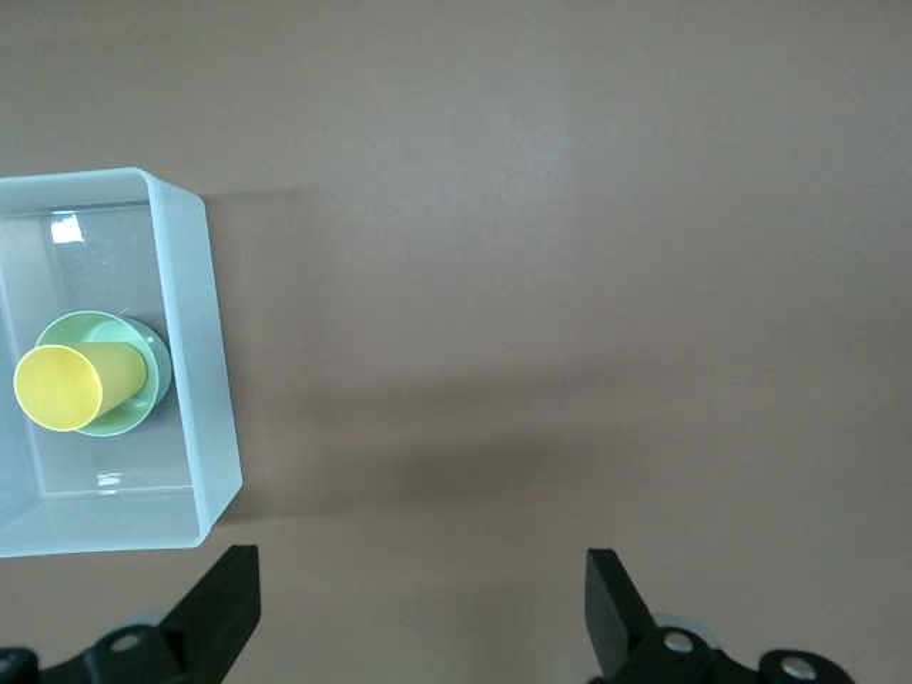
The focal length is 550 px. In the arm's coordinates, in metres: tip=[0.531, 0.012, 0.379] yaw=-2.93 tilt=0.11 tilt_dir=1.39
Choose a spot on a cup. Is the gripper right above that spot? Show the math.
Cup: at (80, 381)
Going straight down, the gripper lands at: (466, 337)
Gap right in the picture ≈ -0.328 m
Gap up in the picture ≈ -0.017 m
Picture right, in the arm's axes = (cos(yaw), sin(yaw)) = (cos(-2.93), sin(-2.93)) = (-0.978, -0.210)
Picture up, in the arm's axes = (-sin(yaw), cos(yaw)) = (0.210, -0.978)
Move = gap right × picture right + gap up × picture up = -0.328 × (-0.978, -0.210) + (-0.017) × (0.210, -0.978) = (0.317, 0.086) m
New position = tip + move = (0.531, 0.012) + (0.317, 0.086) = (0.848, 0.098) m
Length of the move = √(0.317² + 0.086²) = 0.328 m
Lined up (within 0.02 m)? 0.328 ≥ 0.02, so no
